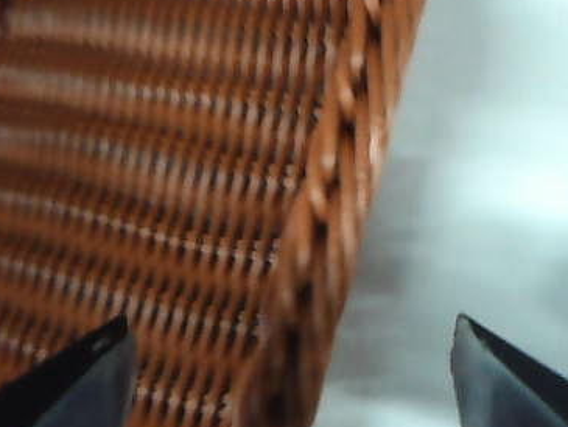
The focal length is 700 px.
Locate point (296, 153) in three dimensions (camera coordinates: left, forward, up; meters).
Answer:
(-0.004, 0.205, 0.018)

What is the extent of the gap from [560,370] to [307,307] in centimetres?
8.0

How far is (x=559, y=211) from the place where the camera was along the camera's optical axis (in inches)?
7.35

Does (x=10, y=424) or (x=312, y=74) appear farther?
(x=312, y=74)

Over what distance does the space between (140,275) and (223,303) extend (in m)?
0.028

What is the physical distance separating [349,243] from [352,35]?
0.044m

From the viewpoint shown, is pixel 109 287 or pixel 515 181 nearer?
pixel 515 181

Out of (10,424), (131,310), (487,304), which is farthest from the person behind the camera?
(131,310)

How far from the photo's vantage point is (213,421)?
0.201m

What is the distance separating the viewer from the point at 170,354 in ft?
0.675

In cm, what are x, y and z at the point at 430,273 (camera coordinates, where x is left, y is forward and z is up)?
(-4.1, 19.6, -1.7)

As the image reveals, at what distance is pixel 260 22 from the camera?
216 mm

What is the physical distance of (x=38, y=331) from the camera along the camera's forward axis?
0.719 feet

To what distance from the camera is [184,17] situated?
0.224 meters

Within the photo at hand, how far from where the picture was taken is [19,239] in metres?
0.229

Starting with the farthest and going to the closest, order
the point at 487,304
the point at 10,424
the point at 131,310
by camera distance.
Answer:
1. the point at 131,310
2. the point at 487,304
3. the point at 10,424

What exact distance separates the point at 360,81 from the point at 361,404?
0.312 feet

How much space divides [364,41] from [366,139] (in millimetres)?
21

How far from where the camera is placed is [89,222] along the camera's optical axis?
8.72 inches

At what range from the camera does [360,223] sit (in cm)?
14.5

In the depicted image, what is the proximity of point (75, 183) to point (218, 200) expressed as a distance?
5.1 centimetres

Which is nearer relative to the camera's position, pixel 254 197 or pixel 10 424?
pixel 10 424

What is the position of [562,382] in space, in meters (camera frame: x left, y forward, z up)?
(-0.041, 0.104, -0.025)
